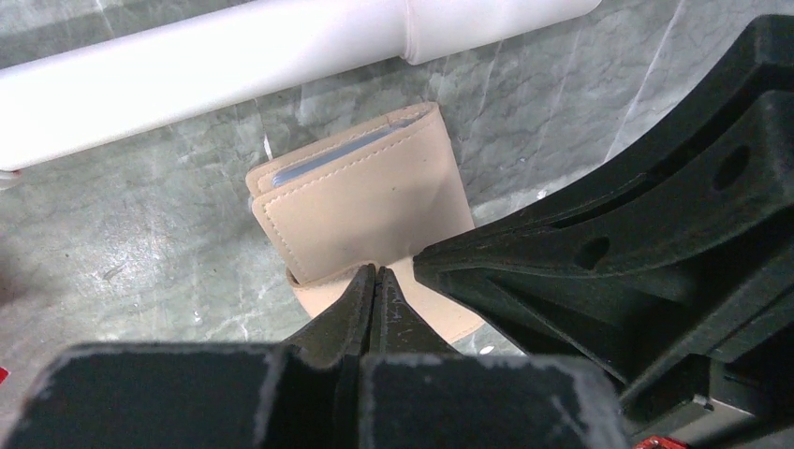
The gripper's remaining advance to be level with the card holder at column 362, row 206 is 1.7 centimetres.
To line the gripper up with the card holder, it needs to move 0.6 centimetres left.
